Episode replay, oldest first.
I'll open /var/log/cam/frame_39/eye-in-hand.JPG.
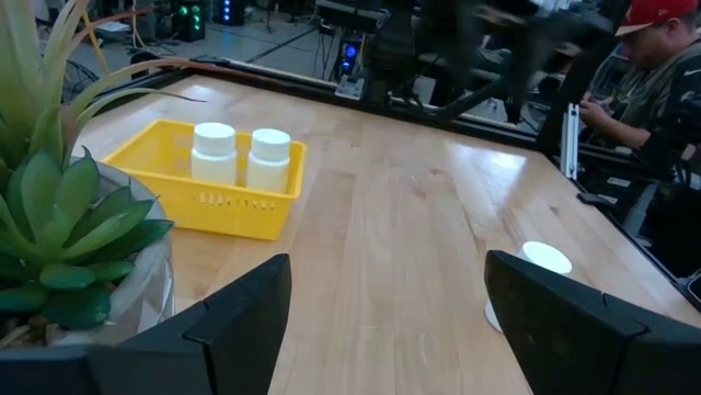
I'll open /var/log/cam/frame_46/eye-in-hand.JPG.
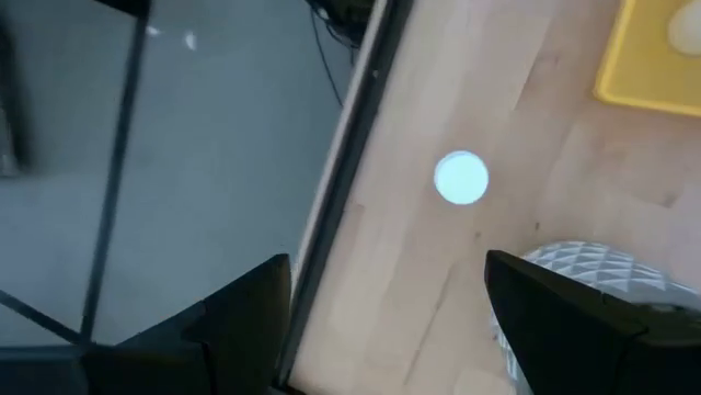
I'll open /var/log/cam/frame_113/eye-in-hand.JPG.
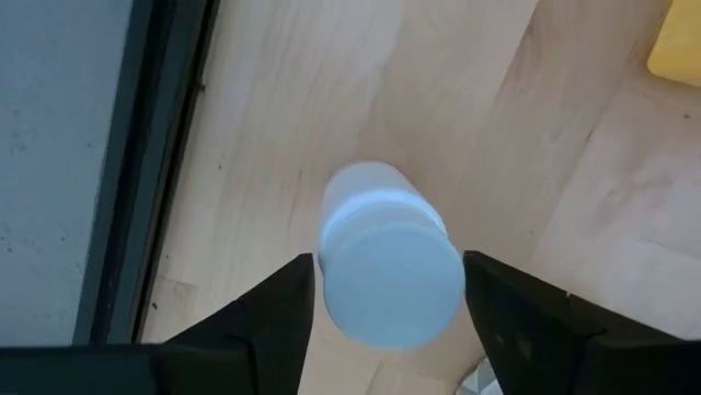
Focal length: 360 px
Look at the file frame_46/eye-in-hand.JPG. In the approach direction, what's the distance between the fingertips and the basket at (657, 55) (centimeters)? 19.2
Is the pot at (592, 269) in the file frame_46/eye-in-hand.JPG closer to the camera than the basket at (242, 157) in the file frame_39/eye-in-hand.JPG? yes
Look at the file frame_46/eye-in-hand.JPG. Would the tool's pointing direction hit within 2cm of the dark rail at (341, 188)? no
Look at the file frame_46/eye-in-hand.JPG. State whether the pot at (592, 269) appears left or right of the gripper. right
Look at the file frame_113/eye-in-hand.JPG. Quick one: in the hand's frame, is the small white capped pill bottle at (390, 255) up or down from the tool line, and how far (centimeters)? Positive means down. -1.5
